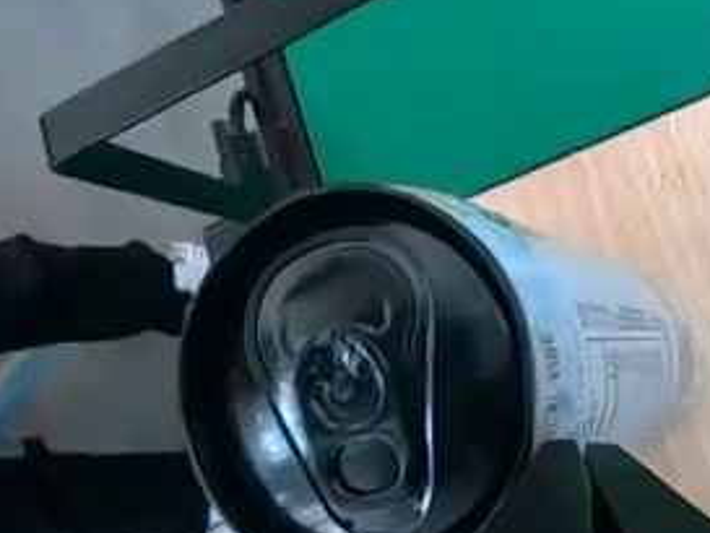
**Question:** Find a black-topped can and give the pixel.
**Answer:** (352, 419)

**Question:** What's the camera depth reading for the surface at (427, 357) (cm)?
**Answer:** 12.1 cm.

